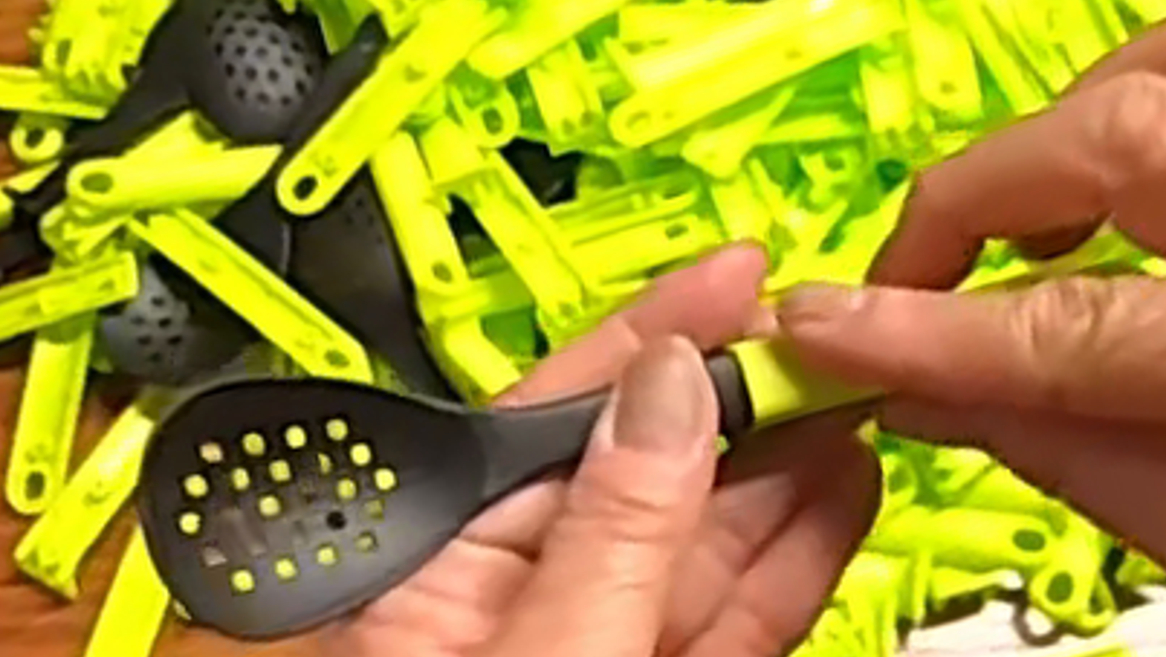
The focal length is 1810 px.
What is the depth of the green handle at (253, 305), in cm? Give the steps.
Endpoints: (155, 213), (367, 382)
Physical size: about 7.0 cm
Size in the image = sqrt((367 - 155)^2 + (382 - 213)^2) = 271 px
Depth = focal length * physical size / size in the image = 1810 * 7.0 / 271 = 46.8 cm
